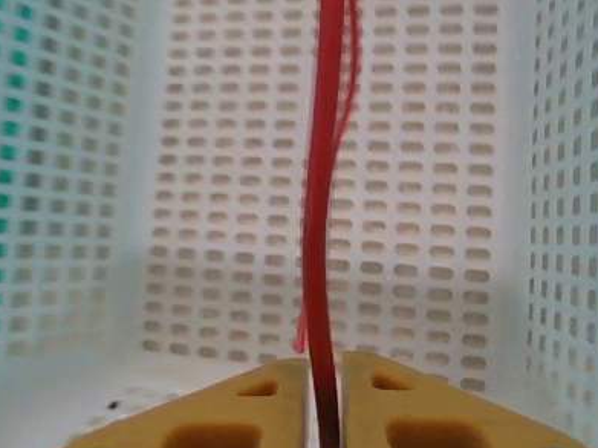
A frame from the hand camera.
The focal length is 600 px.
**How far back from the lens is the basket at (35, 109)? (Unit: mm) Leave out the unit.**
277

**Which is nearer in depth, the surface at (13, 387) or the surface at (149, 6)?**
surface at (13, 387)

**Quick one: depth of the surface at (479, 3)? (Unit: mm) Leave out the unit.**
275

